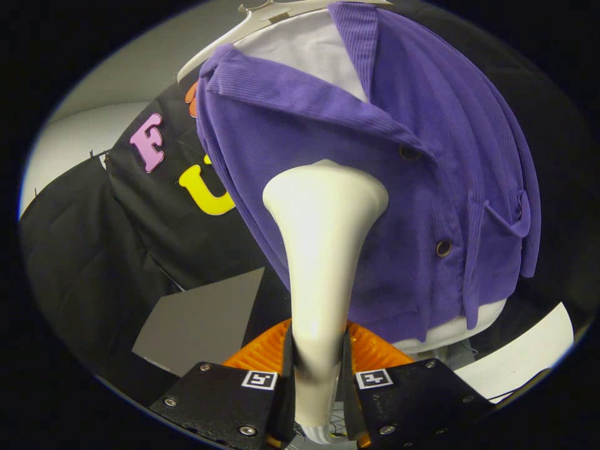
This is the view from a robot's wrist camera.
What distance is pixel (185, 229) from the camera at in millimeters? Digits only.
903
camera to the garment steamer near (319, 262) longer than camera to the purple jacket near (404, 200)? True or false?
false
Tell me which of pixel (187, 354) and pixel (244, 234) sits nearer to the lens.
pixel (187, 354)
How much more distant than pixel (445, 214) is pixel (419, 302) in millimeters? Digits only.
52
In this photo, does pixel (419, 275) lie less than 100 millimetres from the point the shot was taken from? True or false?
false
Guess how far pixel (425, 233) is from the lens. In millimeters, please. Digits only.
184
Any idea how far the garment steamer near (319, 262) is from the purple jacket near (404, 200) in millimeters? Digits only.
131
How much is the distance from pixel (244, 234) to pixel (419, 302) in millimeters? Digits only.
807
